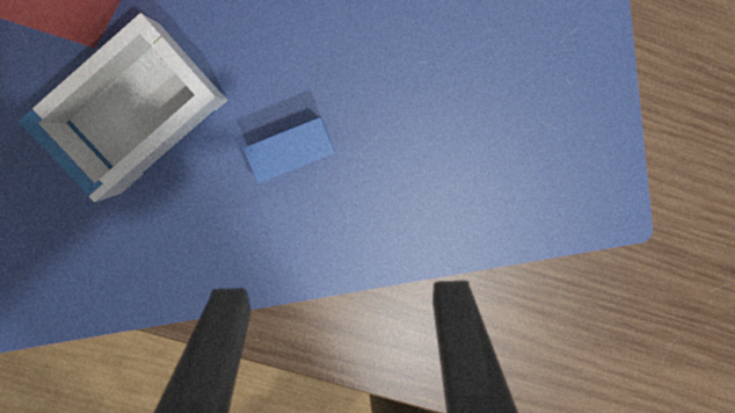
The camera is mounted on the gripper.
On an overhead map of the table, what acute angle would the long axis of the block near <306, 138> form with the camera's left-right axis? ~22 degrees
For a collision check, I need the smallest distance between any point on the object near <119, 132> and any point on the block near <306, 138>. ~3.2 cm
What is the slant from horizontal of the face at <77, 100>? ~90 degrees
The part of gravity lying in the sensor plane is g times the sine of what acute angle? ~9 degrees
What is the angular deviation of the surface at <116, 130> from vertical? ~90 degrees
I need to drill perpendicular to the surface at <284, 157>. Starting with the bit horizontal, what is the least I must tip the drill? ~90 degrees
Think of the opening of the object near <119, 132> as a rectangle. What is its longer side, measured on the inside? ~7.9 cm
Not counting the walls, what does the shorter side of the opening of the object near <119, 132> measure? ~4.7 cm
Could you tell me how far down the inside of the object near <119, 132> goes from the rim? ~3.5 cm
